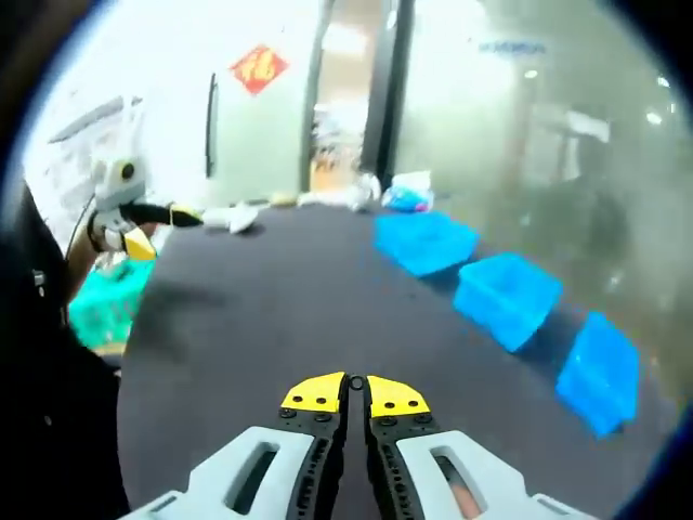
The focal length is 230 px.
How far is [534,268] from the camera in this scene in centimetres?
29.3

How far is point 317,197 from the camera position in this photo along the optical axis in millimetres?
598

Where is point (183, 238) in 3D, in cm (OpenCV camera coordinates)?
(-35.2, -5.7, 36.4)

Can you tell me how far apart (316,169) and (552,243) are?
60.87 inches

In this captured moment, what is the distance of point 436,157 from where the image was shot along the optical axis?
0.60 m

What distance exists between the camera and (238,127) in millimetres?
1206

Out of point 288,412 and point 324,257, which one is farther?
point 324,257

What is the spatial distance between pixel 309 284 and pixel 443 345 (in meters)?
0.18

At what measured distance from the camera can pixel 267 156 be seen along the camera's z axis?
1.41m

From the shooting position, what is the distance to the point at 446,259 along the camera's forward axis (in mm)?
348

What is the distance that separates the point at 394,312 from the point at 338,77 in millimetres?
1527

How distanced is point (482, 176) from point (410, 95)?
1.302 feet

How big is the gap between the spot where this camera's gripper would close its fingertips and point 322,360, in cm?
8.4

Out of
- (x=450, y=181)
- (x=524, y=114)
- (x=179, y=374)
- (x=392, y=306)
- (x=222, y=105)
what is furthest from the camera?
(x=222, y=105)

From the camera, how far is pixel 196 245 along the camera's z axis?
0.35 metres

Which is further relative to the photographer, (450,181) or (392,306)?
(450,181)

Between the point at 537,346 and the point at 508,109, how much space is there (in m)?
0.51

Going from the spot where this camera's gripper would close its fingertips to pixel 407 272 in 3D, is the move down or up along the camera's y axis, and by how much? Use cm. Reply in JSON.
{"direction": "up", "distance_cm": 4.7}

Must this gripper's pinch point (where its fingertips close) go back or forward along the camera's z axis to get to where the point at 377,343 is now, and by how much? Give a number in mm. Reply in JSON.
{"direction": "forward", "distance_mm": 89}

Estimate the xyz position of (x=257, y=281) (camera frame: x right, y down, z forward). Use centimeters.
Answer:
(-13.3, 1.9, 28.3)

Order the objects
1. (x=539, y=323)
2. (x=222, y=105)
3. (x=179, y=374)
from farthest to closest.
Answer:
(x=222, y=105), (x=539, y=323), (x=179, y=374)

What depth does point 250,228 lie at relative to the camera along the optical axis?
42.8 cm

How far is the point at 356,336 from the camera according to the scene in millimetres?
223

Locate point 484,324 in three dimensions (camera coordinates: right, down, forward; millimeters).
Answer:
(154, 69, 241)

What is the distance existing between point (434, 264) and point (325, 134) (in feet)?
4.81

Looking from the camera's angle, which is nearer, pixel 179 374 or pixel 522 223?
pixel 179 374

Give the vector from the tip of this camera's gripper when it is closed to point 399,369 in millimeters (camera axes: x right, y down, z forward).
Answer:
(26, 38, 64)
